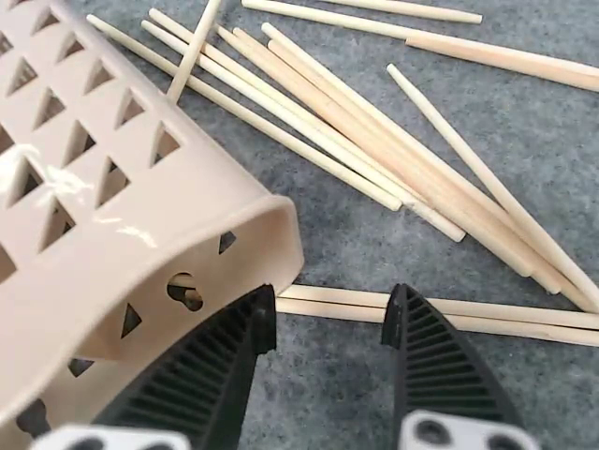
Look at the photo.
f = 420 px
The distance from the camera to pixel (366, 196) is 0.186 metres.
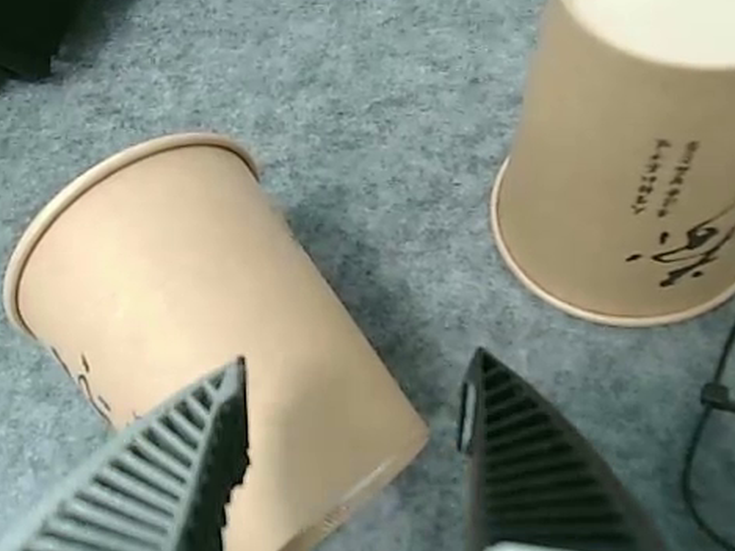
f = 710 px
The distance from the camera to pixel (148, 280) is 0.153 metres.
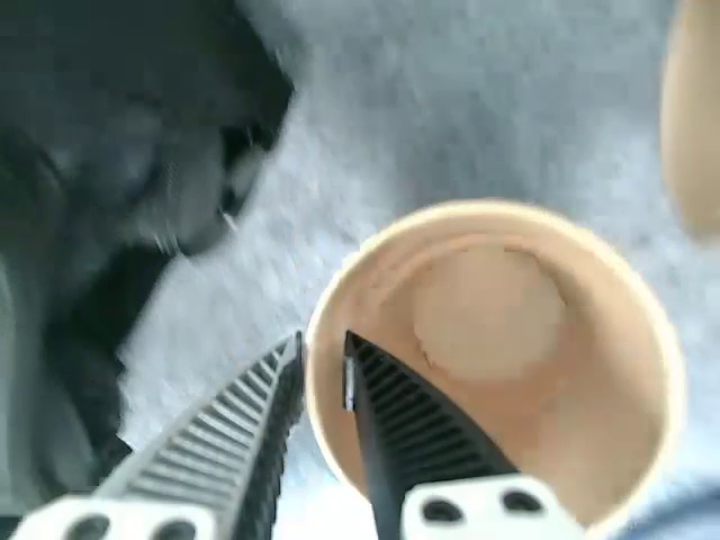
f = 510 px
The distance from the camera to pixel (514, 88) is 0.166 metres.
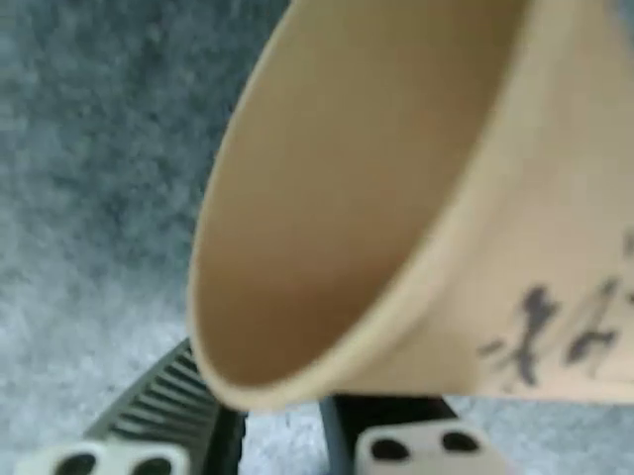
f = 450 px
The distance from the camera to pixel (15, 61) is 0.097 metres.
